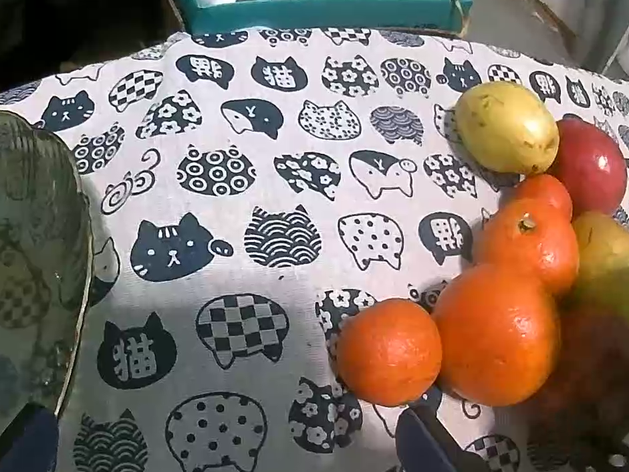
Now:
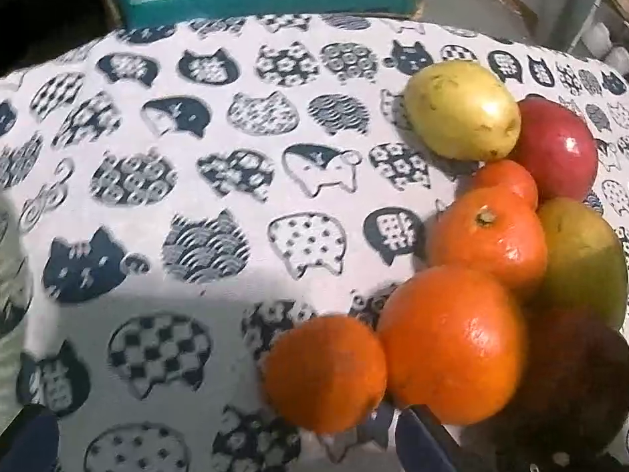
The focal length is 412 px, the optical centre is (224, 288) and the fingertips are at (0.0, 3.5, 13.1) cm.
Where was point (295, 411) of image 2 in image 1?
[359, 387]
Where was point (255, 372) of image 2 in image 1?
[326, 351]
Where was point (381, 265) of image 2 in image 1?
[433, 264]
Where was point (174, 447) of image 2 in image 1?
[253, 414]
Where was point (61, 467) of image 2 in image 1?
[141, 433]
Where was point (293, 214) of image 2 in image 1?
[358, 213]
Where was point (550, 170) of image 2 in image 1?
[583, 186]
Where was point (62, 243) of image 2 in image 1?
[150, 225]
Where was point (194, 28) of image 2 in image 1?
[265, 36]
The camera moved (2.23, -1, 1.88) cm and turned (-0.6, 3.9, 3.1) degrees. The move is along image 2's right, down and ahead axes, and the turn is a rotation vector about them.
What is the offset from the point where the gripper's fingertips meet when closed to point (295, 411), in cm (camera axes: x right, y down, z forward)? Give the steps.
Same point in image 1: (359, 387)
Lens distortion: too large to triangulate
Depth by eye ≈ 13.8 cm
Right of the camera ≈ 2.5 cm
Down from the camera ≈ 4.3 cm
Offset = (right, down, depth) - fingertips = (2.5, 4.3, 13.8) - (0.0, 3.5, 13.1) = (2.5, 0.8, 0.7) cm
Is that point where the fingertips would close? maybe
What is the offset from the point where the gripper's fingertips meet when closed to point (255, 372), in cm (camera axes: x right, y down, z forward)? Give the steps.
Same point in image 1: (326, 351)
Lens distortion: small
With the camera's turn undone = (326, 351) rotated by (0.6, -3.9, -3.1) degrees = (300, 341)
Shift in x = 300 - 255 = 45 px
Pixels from centre = 300 - 224 = 76 px
Depth = (focal length × move right - pixels from centre × move ahead) / shift = (412 × 2.23 - 76 × 1.88) / 45 = (918.76 - 142.88) / 45 = 775.88 / 45 = 17.2 cm
Right of the camera = (x - centre x) × depth / focal length = (255 - 224) × 17.2 / 412 = 1.3 cm
Down from the camera = (y - centre y) × depth / focal length = (372 - 288) × 17.2 / 412 = 3.5 cm
Offset = (right, down, depth) - fingertips = (1.3, 3.5, 17.2) - (0.0, 3.5, 13.1) = (1.3, 0.0, 4.1) cm
Is that point where the fingertips would close? no
